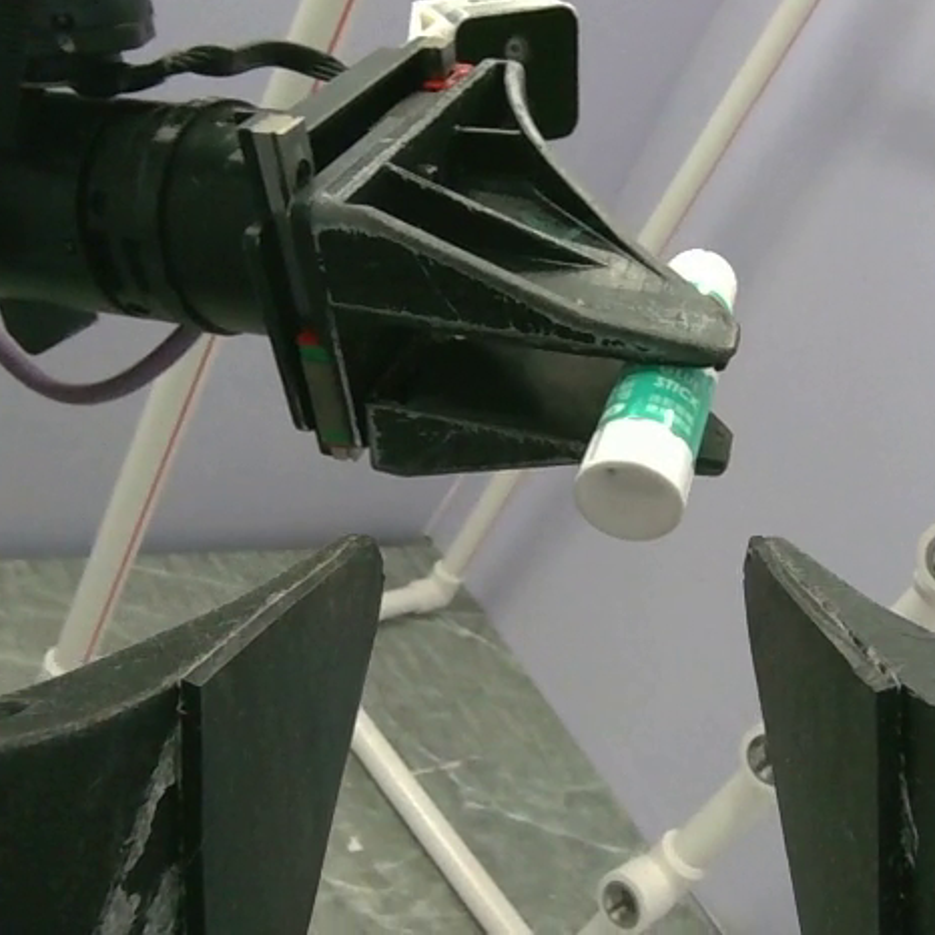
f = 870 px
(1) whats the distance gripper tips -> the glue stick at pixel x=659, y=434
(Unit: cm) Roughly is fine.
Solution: 3
